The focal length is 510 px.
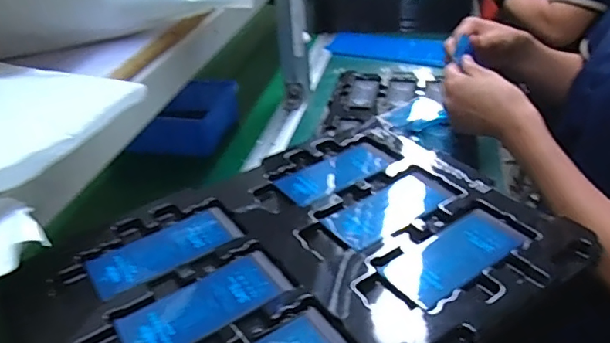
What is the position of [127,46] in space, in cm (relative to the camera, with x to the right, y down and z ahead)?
(-15.5, -10.8, 44.4)

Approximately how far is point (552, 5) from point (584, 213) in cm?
76.2

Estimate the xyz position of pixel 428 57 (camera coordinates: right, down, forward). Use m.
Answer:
(0.228, -0.210, 0.941)

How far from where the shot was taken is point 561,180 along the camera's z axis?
1.741ft

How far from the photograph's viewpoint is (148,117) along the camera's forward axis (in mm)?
434

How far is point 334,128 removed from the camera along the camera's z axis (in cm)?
77.0

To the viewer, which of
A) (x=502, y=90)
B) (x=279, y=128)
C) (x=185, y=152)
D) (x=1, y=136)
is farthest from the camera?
(x=279, y=128)

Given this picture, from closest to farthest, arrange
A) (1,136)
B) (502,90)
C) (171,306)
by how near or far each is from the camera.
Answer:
(1,136), (171,306), (502,90)

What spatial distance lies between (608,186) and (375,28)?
34.52 inches

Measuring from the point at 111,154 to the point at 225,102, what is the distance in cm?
39.2

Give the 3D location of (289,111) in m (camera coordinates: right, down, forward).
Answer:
(-0.025, -0.099, 0.842)

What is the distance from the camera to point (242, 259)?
0.338 meters

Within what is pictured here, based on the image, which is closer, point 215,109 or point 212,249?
point 212,249

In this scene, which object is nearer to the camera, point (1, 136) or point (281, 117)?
point (1, 136)

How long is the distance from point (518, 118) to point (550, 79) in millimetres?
233

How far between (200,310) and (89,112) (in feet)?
0.449

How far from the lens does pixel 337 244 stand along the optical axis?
34.4 cm

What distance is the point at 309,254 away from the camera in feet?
1.106

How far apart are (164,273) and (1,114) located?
13.4cm

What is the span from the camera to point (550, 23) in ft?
3.663

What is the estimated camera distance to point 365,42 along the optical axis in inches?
42.30

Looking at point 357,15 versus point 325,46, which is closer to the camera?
point 325,46

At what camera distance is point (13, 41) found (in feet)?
1.356
